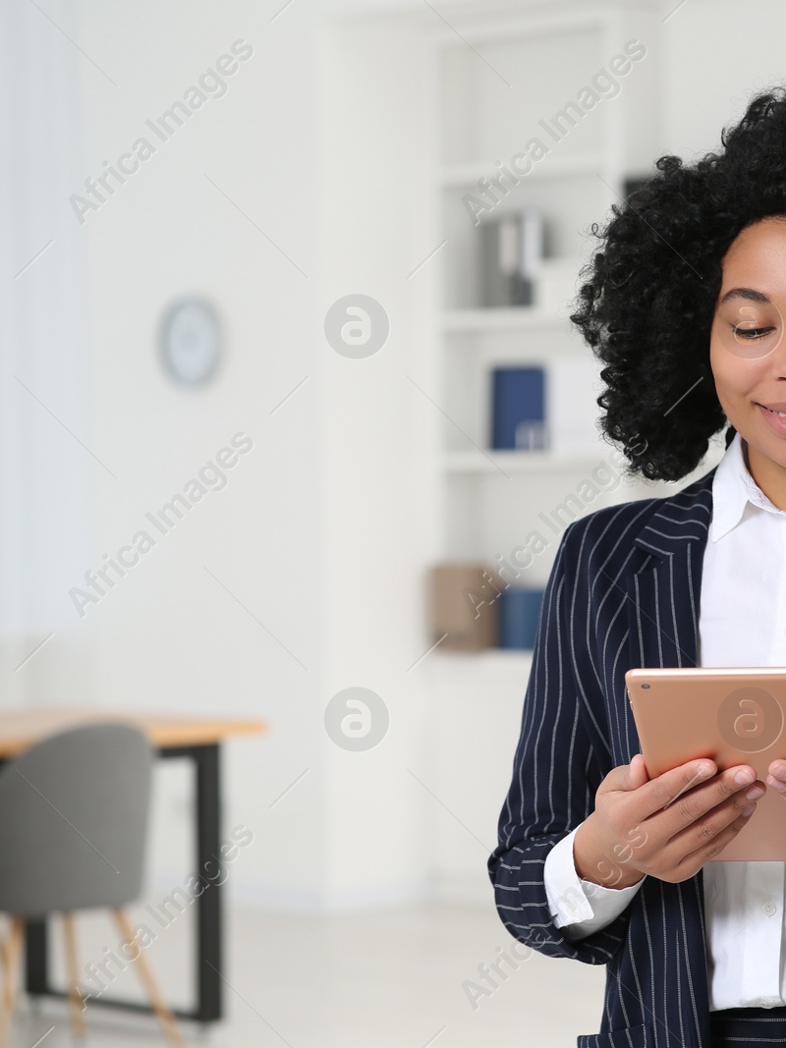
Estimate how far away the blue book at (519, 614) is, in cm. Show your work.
Edges: (521, 586), (521, 650)
True size ≈ 22.3 cm
Apparent size = 650 - 586 = 64 px
Focal length ≈ 1650 px
Depth = focal length * true size / apparent size = 1650 * 22.3 / 64 = 574.9 cm
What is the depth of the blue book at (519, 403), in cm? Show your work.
Edges: (519, 366), (519, 450)
True size ≈ 29.7 cm
Apparent size = 450 - 366 = 84 px
Depth = focal length * true size / apparent size = 1650 * 29.7 / 84 = 583.4 cm
